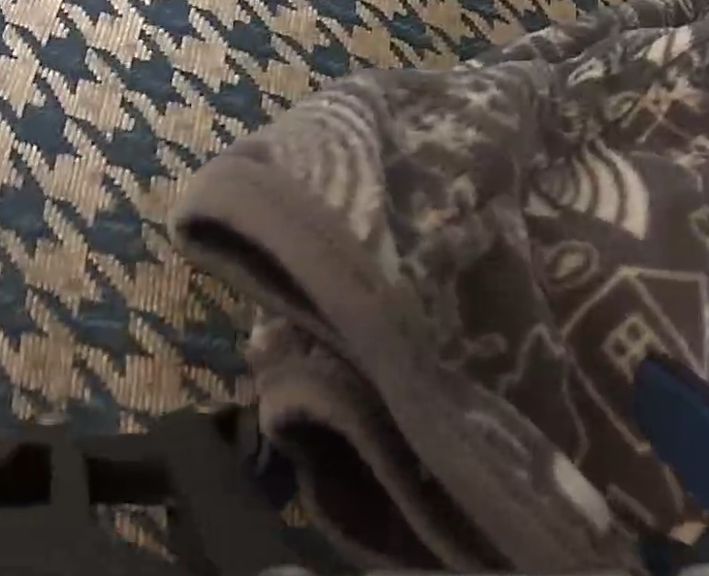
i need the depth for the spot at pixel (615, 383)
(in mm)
151 millimetres

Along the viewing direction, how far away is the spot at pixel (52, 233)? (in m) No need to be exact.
0.15 metres

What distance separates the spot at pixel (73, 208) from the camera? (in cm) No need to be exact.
16 centimetres

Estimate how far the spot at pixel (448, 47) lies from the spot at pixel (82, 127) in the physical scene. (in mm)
117 millimetres

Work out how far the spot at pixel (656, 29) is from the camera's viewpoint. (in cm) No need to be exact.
21 centimetres

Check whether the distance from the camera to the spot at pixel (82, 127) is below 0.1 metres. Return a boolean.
false

